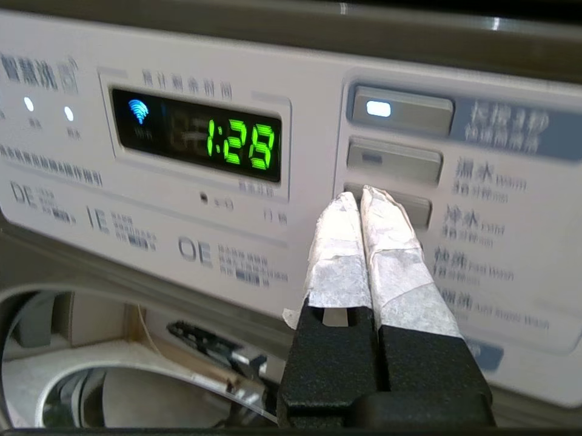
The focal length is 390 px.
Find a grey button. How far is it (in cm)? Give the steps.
Location: (391, 109)
Endpoints: (353, 103), (452, 119)
Apparent size = √((452 − 353)² + (119 − 103)²) = 100 px
Real size ≈ 3.1 cm
Depth = focal length × real size ÷ apparent size = 390 × 3.1 ÷ 100 = 12.1 cm
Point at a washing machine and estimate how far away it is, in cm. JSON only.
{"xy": [162, 126], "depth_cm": 15.3}
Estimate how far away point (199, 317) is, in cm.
18.8
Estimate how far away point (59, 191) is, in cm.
19.1
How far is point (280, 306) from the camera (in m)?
0.17
